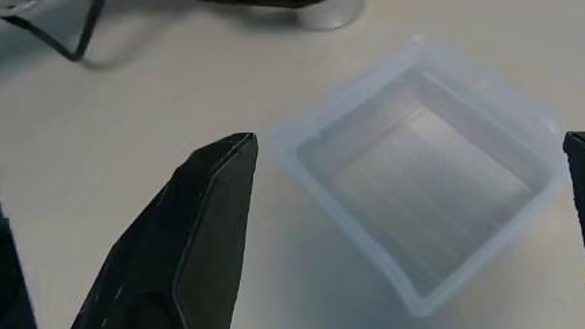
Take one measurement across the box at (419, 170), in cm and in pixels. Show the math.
True size ≈ 12.5 cm
Opposite edges: (345, 232), (515, 91)
Size in the image = √((515 - 345)² + (232 - 91)²) = 221 px
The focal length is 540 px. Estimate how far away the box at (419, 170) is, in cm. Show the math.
Distance from the camera = focal length × true size / size in the image = 540 × 12.5 / 221 = 30.5 cm
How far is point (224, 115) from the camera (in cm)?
34.8
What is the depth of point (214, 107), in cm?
35.4
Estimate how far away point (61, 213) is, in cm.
31.4
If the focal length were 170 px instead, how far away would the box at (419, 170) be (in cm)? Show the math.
Distance from the camera = focal length × true size / size in the image = 170 × 12.5 / 221 = 9.6 cm
